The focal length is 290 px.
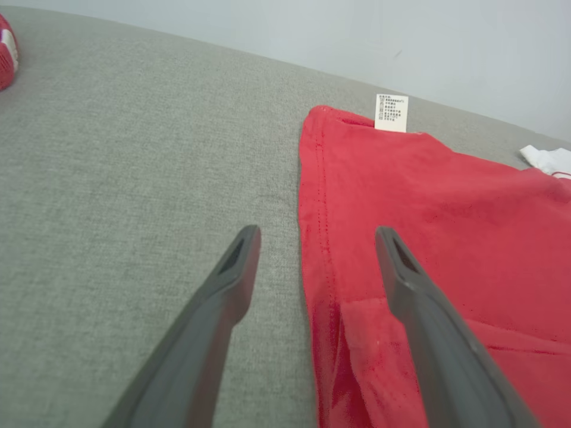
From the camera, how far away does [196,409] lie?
0.189 ft

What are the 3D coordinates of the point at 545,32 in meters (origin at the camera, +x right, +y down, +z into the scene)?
(0.454, -0.320, 0.460)

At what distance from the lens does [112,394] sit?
0.10m

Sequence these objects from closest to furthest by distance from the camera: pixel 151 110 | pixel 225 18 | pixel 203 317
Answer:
pixel 203 317, pixel 151 110, pixel 225 18

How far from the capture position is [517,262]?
0.599 feet

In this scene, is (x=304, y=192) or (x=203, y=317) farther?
(x=304, y=192)

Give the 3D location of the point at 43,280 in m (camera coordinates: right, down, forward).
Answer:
(-0.098, 0.027, 0.119)

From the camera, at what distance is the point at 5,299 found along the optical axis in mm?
112

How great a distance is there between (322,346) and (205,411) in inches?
2.66

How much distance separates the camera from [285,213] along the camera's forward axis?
0.534 feet

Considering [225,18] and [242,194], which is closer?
[242,194]

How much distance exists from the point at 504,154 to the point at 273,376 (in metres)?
0.32

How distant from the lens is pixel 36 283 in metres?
0.12

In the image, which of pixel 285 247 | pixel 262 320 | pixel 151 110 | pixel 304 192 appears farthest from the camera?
pixel 151 110

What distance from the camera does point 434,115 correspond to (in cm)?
32.3

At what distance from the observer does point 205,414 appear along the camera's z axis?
0.06 m

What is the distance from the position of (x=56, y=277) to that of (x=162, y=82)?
0.547 ft

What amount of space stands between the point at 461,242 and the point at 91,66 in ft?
0.97

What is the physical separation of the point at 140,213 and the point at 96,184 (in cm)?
2.9

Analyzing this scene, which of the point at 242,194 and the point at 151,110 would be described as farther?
the point at 151,110

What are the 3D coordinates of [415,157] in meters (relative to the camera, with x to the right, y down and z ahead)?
(0.096, -0.042, 0.206)

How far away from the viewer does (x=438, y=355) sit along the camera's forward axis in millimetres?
62

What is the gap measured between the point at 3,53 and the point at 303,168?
205mm
